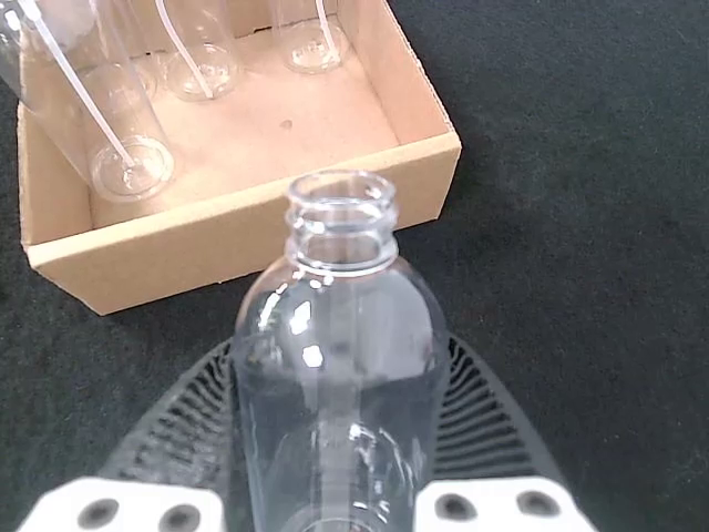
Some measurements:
Prompt: Say which is more distant from the camera: the spot at (58, 144) or the spot at (281, 21). Tell me briefly.
Response: The spot at (281, 21) is more distant.

Prompt: From the camera, how far is the spot at (54, 273) in centimeters? Tell me briefly.
Response: I'd estimate 16.9 centimetres.

Prompt: Quick one: how much further out is the spot at (509, 96) than the spot at (242, 295) in centimeters? Tell me briefly.
Response: 3.9 centimetres more distance.

Prompt: So how far is the spot at (54, 273) from the spot at (459, 210) in centimeters? Tell me briefly.
Response: They're about 16.0 centimetres apart.

Prompt: Depth reading at the spot at (513, 335) in centimeters? Tell me briefly.
Response: Looks like 20.1 centimetres.

